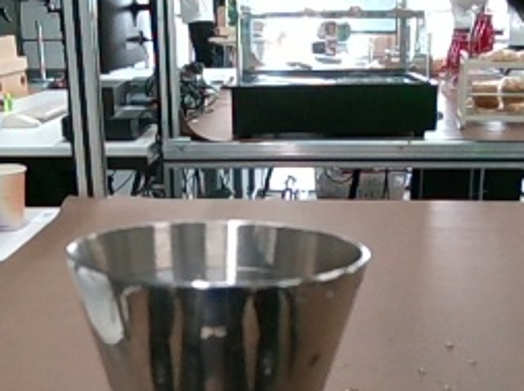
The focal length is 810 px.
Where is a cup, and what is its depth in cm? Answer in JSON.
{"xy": [1, 181], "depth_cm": 116.2}
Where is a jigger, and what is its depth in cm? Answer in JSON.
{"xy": [216, 315], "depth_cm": 10.5}
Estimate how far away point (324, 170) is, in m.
1.971
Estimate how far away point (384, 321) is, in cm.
79.7
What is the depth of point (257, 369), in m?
0.109
